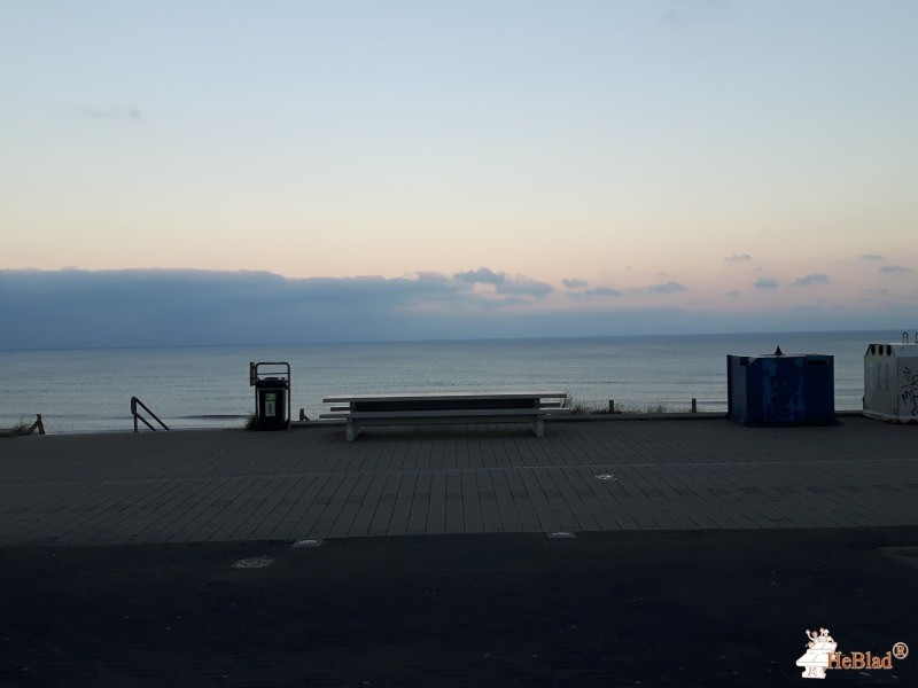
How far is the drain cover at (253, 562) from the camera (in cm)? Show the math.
Edges: (231, 565), (273, 562)
Physical size: about 30.9 cm
Apparent size = sqrt((273 - 231)^2 + (565 - 562)^2) = 42 px
Focal length: about 950 px
Depth = focal length * physical size / apparent size = 950 * 30.9 / 42 = 698.9 cm
